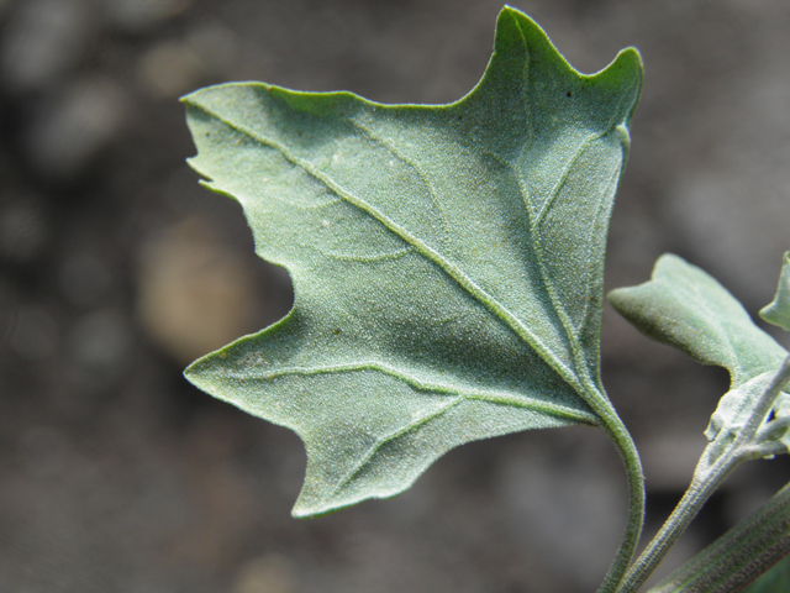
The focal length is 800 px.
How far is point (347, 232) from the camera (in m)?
0.056
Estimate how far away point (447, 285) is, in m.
0.055
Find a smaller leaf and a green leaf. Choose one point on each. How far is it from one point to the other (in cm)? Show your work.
Smaller leaf: pixel (699, 320), depth ≈ 6.0 cm
Green leaf: pixel (425, 260), depth ≈ 5.5 cm
Gap in the image plane ≈ 2.1 cm
Depth gap = 6.0 - 5.5 = 0.5 cm
Distance = √(gap in the image plane² + depth gap²) = √(2.1² + 0.5²) = 2.2 cm
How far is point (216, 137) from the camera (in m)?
0.058
